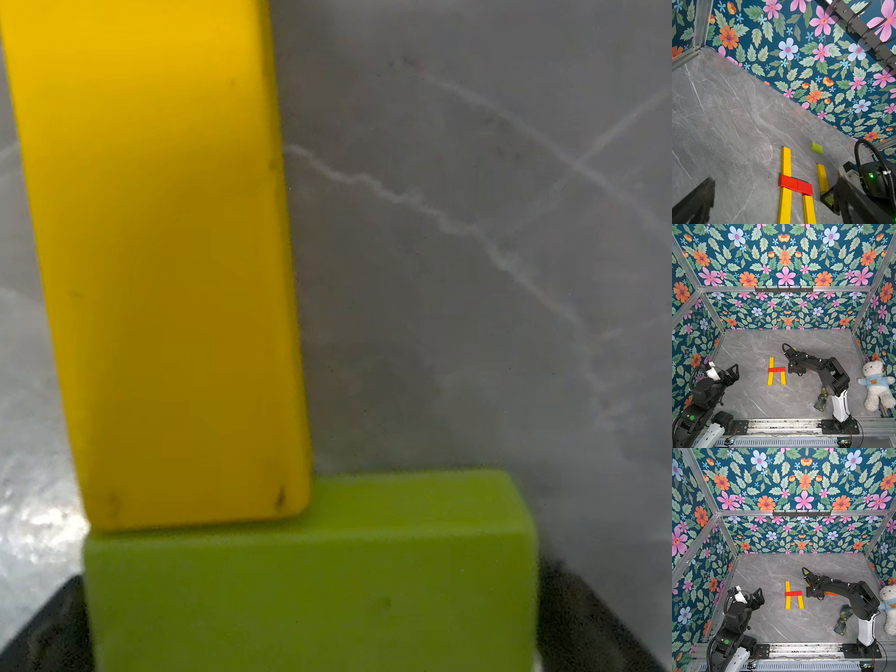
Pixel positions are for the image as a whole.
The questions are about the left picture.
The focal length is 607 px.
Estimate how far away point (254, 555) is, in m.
0.079
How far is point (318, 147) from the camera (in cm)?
8.3
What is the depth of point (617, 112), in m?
0.082
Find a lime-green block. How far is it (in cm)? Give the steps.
Position in the image: (310, 608)
Endpoints: (89, 612), (537, 597)
Span in the image = sqrt((537 - 89)**2 + (612 - 597)**2) = 448 px
Actual span ~ 5.9 cm
Depth = focal length * actual span / span in the image = 607 * 5.9 / 448 = 8.0 cm
